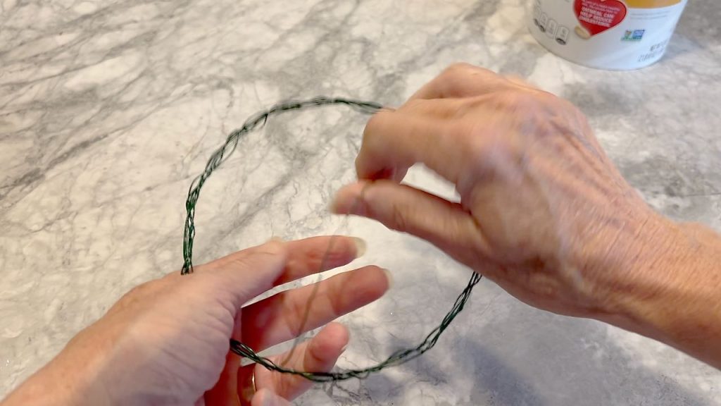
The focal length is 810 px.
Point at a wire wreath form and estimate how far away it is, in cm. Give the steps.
Position in the image: (191, 235)
Edges: (232, 133), (384, 367)
Size in pixels = sqrt((384 - 232)^2 + (367 - 133)^2) = 279 px
Actual size: about 14.5 cm
Depth = focal length * actual size / size in pixels = 810 * 14.5 / 279 = 42.1 cm
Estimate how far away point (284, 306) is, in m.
0.396
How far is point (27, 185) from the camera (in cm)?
45.9
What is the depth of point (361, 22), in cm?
54.2
